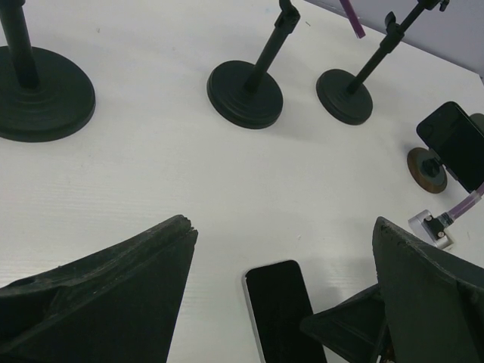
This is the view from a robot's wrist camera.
With the gripper held still, toward which side of the image should the black base plate at pixel (250, 110) be moved to come in line with it?
1) right 2) left
-> 1)
Measured directly from the gripper's fingertips, is the phone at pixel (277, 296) more than 10 cm away?
1) Yes 2) No
-> 1)
Is the low stand at pixel (243, 90) over to the left of my hand?
1) No 2) Yes
-> 2)
Does the black base plate at pixel (250, 110) need to move down or up in the image so that it reaches the phone?
1) down 2) up
-> 1)
Vertically in the frame, which direction is the low stand at pixel (243, 90) from the phone: down or up?
1) down 2) up
-> 2)
